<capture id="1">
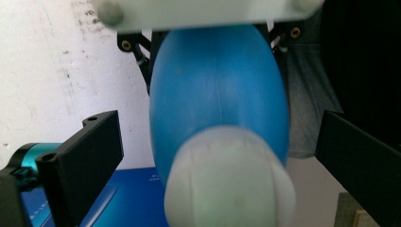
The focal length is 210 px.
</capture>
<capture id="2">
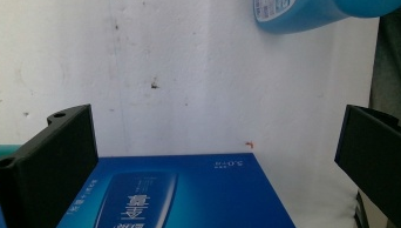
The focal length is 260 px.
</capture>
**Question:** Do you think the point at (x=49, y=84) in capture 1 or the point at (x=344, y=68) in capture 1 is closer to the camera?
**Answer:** The point at (x=49, y=84) in capture 1, I think.

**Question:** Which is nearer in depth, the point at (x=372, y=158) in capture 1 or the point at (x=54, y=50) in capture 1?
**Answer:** The closer one is the point at (x=372, y=158) in capture 1.

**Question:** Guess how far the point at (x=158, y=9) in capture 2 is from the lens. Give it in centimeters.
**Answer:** Estimated at 27.1 centimeters.

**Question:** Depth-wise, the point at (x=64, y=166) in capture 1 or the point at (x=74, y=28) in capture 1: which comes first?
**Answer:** It's the point at (x=64, y=166) in capture 1.

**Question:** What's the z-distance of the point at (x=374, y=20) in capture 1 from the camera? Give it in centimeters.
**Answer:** About 29.0 centimeters.

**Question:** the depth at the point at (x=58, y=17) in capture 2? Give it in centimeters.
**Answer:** 26.7 centimeters.

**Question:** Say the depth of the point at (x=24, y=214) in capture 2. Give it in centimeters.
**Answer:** Depth: 6.1 centimeters.

